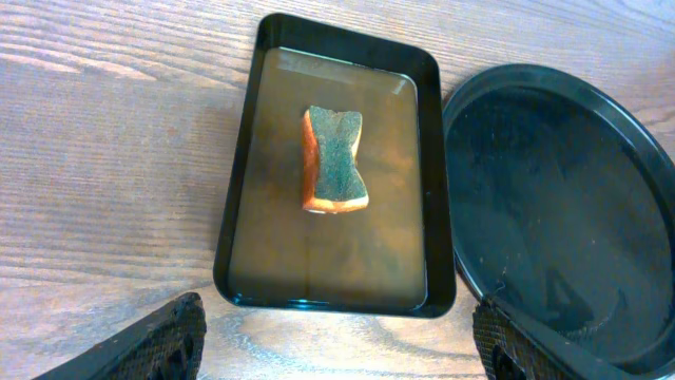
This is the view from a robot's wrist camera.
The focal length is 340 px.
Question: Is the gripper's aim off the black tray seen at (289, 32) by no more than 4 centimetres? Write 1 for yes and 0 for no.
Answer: 0

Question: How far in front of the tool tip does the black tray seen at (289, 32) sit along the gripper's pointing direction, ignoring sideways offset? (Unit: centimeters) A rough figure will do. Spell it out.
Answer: Thirty-one centimetres

